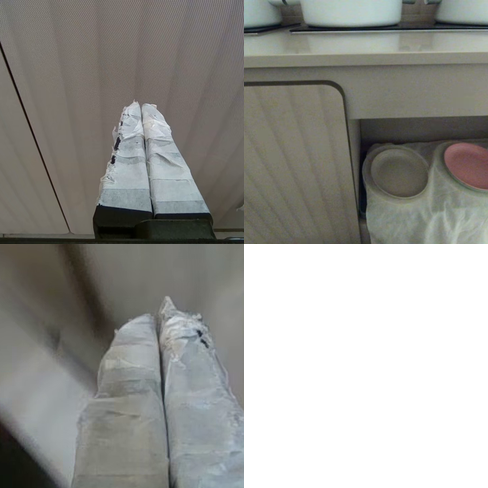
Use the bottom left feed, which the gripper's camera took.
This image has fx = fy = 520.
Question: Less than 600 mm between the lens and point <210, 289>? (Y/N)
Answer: Y.

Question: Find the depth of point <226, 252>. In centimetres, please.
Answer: 34.0

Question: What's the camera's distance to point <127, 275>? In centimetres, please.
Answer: 47.5

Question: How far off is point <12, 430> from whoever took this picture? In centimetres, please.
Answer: 55.3

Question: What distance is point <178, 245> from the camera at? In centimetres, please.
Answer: 38.1

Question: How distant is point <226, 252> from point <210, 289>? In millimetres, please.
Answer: 44

